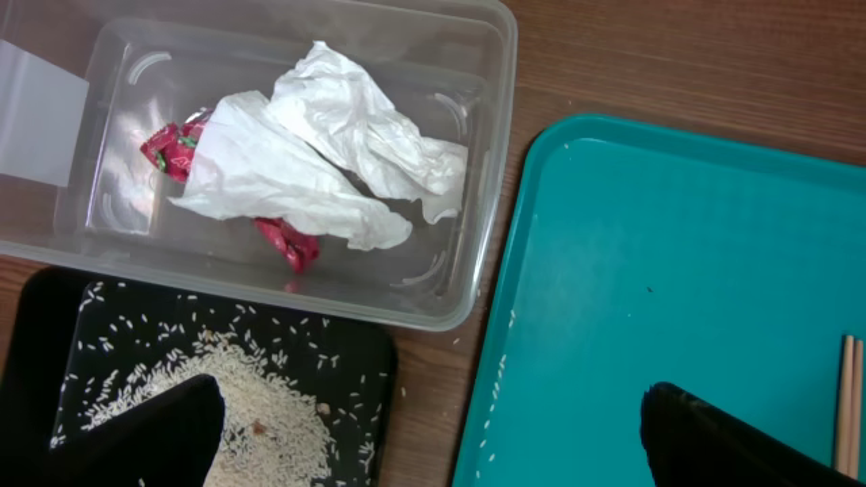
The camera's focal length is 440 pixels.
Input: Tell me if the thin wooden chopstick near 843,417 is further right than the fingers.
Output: Yes.
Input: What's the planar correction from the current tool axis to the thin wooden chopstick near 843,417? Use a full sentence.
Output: The gripper should go 29.1 centimetres to the right and 17.4 centimetres down.
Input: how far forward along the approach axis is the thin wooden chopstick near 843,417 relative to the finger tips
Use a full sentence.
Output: The forward offset of the thin wooden chopstick near 843,417 from the gripper's fingertips along the gripper's pointing direction is 15.5 centimetres.
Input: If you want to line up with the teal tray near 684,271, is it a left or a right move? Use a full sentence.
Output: In this image, the teal tray sits on the gripper's right.
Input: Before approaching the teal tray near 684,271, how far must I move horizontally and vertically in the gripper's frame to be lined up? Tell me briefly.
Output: Go 18.6 centimetres to the right and 8.8 centimetres down.
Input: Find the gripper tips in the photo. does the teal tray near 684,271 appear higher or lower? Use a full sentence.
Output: The teal tray near 684,271 is higher in the photo.
